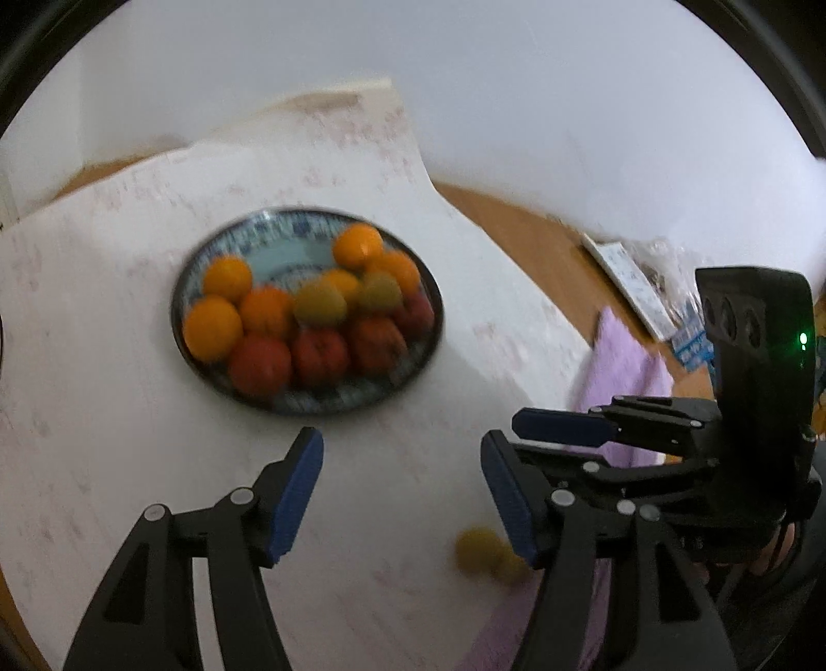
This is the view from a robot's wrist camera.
the yellow-green fruit seen at (319, 304) aperture needed	27 millimeters.
farthest of the yellow-green fruit seen at (319, 304) and the round blue-patterned plate	The round blue-patterned plate.
